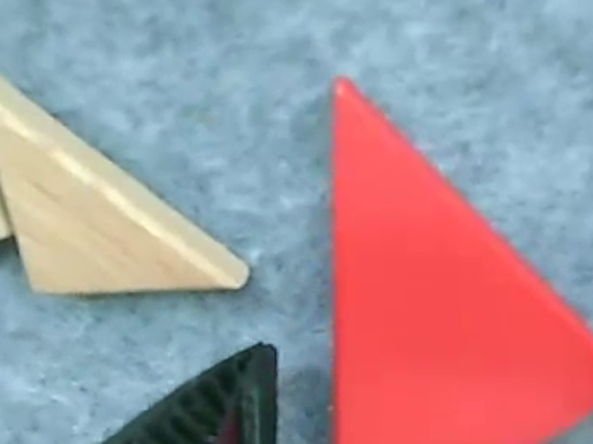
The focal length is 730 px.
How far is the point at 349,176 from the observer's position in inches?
4.22

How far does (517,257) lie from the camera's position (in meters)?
0.112

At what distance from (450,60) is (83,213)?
0.197 feet

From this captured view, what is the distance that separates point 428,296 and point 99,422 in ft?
0.219

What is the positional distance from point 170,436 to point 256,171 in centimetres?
4.3

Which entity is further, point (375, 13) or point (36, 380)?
point (36, 380)

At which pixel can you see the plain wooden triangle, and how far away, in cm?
(86, 220), 11.2 cm

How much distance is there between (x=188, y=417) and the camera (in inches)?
4.06

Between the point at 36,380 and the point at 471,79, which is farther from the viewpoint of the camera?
the point at 36,380

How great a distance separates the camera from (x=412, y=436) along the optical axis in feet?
0.398

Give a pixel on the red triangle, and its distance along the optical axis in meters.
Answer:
[433, 328], 0.114 meters

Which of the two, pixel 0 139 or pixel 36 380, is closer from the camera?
pixel 0 139

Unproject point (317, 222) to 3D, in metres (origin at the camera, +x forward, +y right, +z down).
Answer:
(0.120, 0.003, 0.000)

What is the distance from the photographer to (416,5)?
107mm

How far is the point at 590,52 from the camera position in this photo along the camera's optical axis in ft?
0.353

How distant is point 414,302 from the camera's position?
0.113 metres

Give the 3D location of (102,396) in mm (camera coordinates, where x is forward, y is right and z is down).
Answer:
(135, -35, 32)

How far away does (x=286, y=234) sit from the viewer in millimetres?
121

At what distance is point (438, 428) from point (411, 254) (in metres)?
0.032
